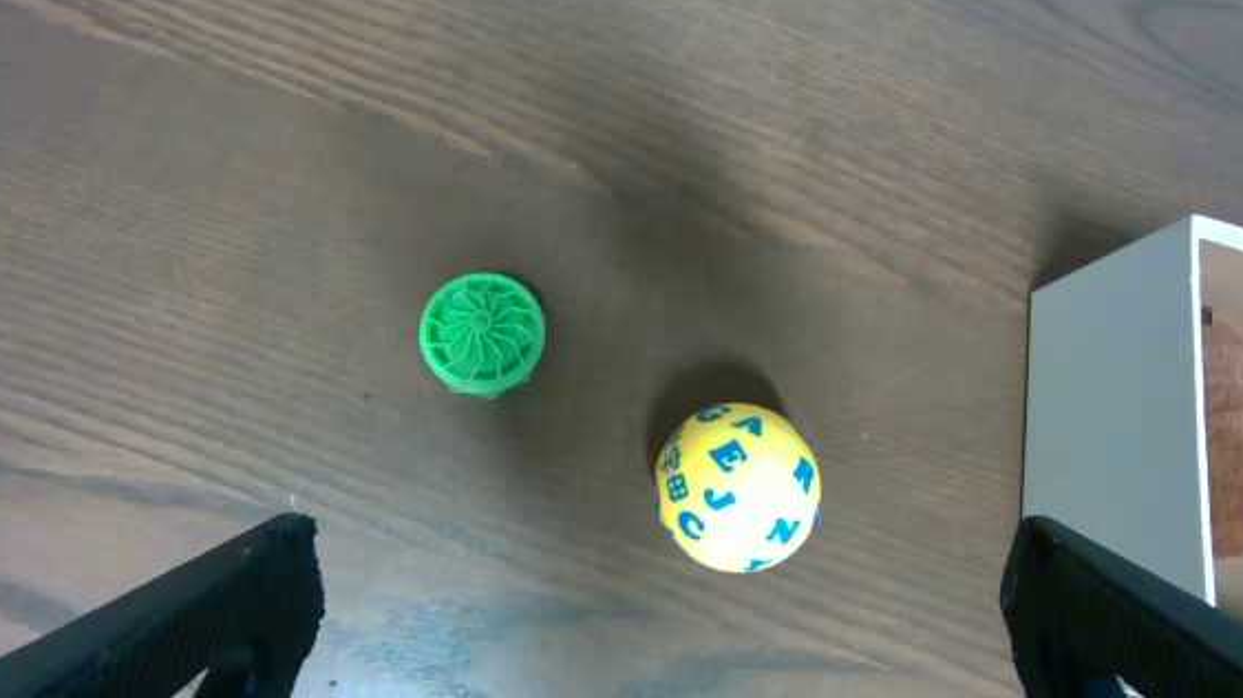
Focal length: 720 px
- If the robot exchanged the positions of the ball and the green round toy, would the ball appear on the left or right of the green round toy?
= left
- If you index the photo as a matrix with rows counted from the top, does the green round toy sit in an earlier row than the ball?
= yes
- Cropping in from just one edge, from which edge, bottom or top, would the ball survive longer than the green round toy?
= top
